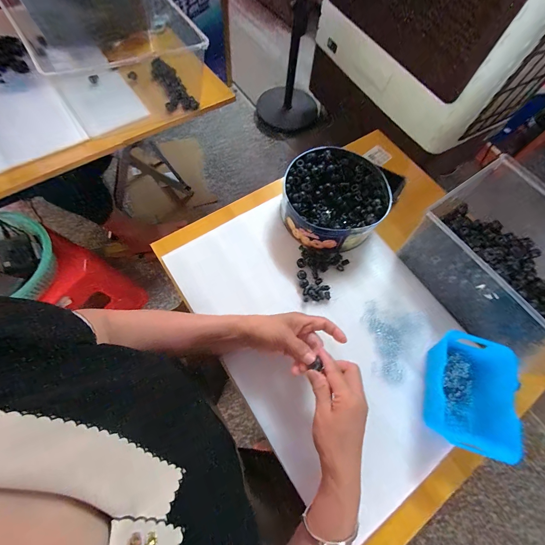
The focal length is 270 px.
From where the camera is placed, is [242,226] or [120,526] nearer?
[120,526]

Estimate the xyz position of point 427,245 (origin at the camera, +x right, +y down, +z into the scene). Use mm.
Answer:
(269, -47, 471)

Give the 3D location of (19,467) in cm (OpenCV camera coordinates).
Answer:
(-14.5, 11.2, 15.8)

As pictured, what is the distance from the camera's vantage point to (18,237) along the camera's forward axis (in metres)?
0.671

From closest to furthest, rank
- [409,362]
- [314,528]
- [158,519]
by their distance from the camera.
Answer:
[158,519]
[314,528]
[409,362]

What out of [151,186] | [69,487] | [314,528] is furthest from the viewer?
[151,186]

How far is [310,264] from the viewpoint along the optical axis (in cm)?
49.8

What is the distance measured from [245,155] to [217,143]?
0.526ft

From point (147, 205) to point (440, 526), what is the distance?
1.487 metres

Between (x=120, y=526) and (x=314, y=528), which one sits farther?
(x=314, y=528)

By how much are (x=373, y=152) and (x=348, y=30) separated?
0.728 metres

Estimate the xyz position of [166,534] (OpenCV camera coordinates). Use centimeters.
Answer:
(-7.5, 18.5, 19.3)

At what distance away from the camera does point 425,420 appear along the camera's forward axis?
1.341ft

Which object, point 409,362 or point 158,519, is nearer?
point 158,519

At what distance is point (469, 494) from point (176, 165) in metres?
1.640

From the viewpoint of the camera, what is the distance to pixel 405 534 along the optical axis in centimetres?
37.8

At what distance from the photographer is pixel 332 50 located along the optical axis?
1.077 m

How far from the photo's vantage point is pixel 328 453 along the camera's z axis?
297mm

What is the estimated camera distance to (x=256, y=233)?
506 millimetres

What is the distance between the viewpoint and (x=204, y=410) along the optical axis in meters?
0.395

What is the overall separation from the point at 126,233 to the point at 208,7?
1172 millimetres

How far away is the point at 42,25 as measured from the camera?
0.750 metres

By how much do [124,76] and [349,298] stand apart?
769 millimetres
